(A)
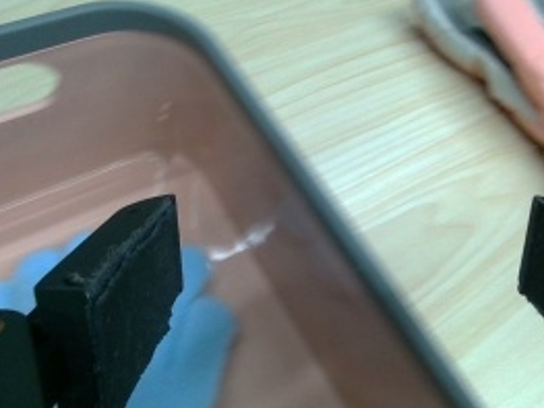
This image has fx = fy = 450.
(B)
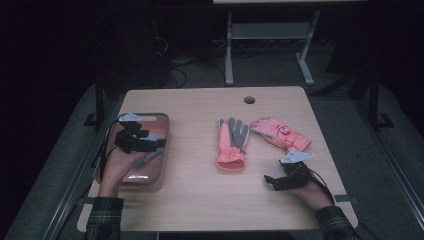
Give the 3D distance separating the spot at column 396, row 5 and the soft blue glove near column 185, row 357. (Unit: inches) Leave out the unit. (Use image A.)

11.1

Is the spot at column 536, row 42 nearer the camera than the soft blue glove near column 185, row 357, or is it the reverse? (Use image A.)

soft blue glove near column 185, row 357

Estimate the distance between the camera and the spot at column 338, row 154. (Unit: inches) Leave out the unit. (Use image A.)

10.2

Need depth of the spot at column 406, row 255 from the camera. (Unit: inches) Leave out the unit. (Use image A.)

9.1

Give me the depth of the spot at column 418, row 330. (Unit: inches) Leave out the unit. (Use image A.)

4.8

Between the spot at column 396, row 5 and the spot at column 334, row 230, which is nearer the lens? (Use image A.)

spot at column 334, row 230

